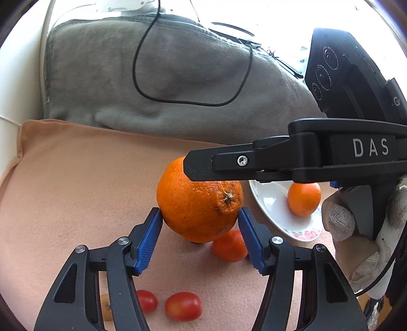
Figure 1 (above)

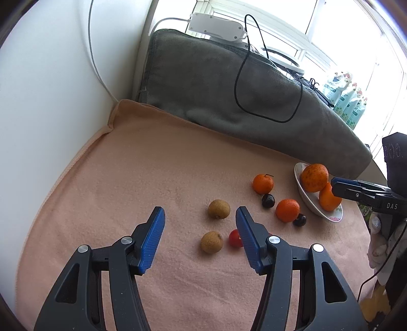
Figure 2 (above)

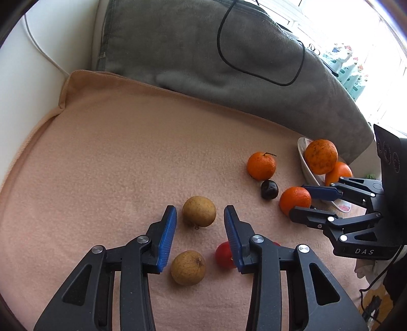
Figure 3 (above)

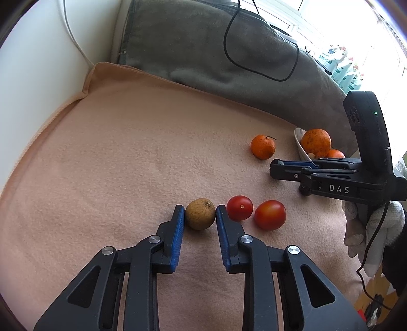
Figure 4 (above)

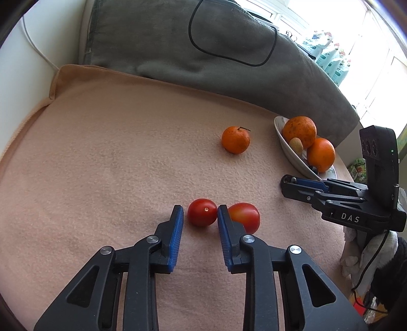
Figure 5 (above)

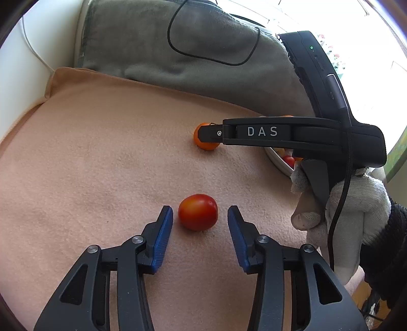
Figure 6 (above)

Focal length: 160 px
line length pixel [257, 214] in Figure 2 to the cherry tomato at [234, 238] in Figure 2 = 73 mm
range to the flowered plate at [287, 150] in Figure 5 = 217 mm
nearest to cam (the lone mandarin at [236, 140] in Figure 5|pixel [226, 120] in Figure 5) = the lone mandarin at [236, 140] in Figure 5
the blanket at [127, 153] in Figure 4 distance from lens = 148 mm
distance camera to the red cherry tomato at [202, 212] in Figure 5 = 116 mm
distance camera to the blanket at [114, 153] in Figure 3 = 145 mm
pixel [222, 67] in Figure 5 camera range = 232 mm
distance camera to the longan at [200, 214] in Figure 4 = 115 mm
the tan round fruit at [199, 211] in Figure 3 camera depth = 114 mm
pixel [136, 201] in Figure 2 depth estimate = 178 mm
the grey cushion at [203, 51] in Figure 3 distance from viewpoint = 186 mm
